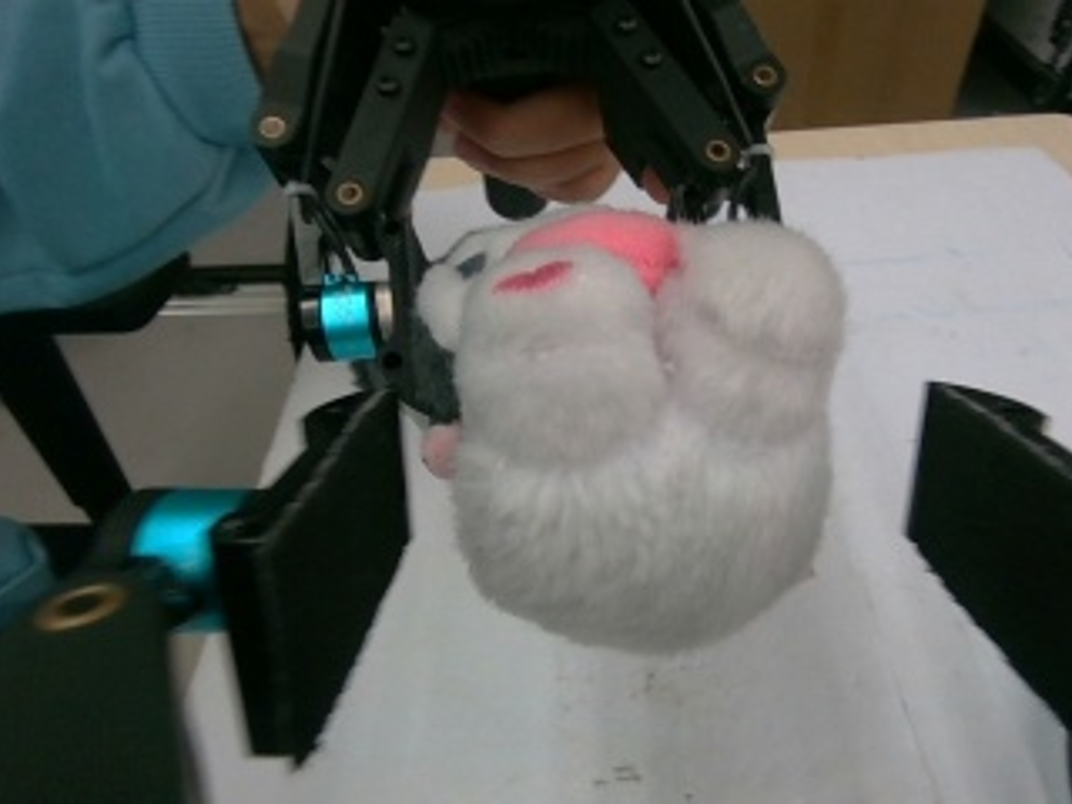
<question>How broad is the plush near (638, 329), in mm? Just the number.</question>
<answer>40</answer>
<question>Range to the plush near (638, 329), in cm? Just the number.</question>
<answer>7.4</answer>
